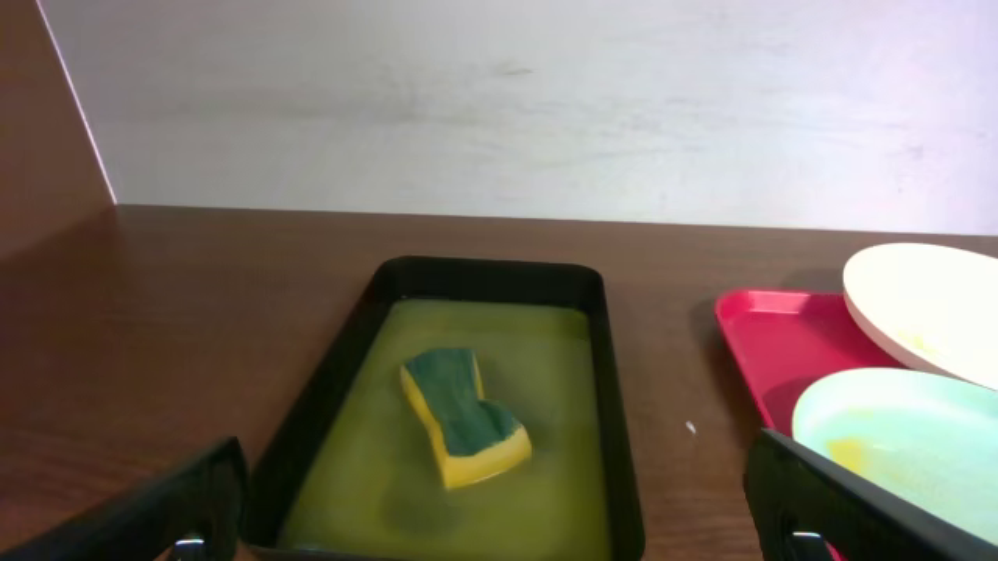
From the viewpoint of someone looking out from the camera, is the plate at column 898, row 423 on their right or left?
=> Right
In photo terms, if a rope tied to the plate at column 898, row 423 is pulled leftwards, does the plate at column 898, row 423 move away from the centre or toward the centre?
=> Toward the centre
